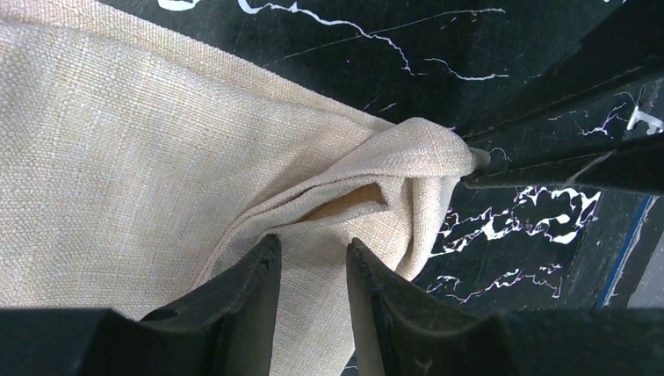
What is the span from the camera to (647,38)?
3.13 inches

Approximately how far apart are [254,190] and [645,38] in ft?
0.37

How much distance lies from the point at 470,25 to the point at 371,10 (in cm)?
5.2

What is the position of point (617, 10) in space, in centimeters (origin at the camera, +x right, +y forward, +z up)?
(6.1, 8.4, 3.8)

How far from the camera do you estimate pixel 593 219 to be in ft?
0.91

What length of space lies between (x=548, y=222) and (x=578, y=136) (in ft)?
0.18

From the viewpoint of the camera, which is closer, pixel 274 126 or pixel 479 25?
pixel 274 126

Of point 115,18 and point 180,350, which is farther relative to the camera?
point 115,18

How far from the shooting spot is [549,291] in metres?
0.28

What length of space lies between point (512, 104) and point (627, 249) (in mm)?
297

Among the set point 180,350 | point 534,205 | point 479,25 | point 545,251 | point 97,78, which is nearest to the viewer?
point 180,350

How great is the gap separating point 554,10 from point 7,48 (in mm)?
219

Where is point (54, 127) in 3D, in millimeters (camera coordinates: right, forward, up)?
(-75, 99, 16)

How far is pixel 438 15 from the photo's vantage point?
0.16 meters

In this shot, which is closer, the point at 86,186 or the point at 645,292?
the point at 86,186

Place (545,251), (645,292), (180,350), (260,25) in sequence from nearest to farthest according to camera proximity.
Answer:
(180,350), (260,25), (545,251), (645,292)

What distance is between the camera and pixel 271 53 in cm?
13.0

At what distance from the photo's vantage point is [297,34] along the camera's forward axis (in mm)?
132

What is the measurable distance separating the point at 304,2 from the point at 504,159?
0.450 feet

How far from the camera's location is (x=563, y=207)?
25.3 centimetres

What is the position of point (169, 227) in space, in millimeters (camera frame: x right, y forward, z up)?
(-55, 125, -13)

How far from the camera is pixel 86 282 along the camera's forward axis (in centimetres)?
11.6

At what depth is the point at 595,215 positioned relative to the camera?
27.7 centimetres
